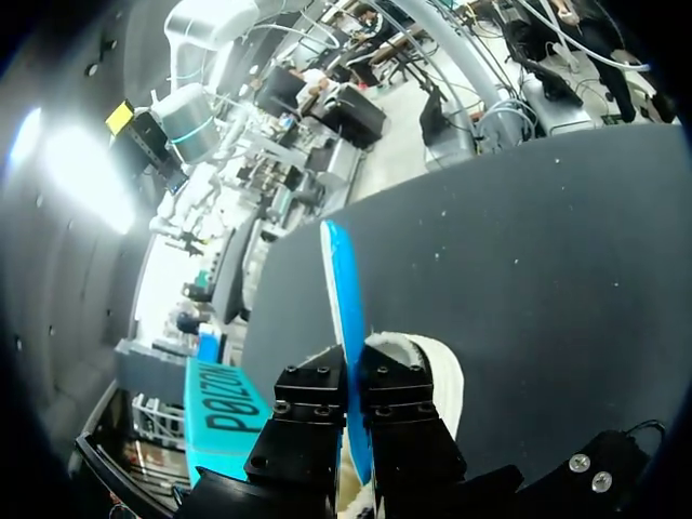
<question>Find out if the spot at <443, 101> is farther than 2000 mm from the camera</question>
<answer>nope</answer>
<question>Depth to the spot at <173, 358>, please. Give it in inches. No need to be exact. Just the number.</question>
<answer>45</answer>
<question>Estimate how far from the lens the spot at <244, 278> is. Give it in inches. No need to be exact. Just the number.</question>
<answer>44</answer>
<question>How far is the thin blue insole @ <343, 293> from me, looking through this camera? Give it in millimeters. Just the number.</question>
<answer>108</answer>
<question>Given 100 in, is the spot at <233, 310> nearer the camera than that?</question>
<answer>yep</answer>
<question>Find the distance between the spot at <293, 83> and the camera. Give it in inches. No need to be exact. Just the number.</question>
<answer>58</answer>
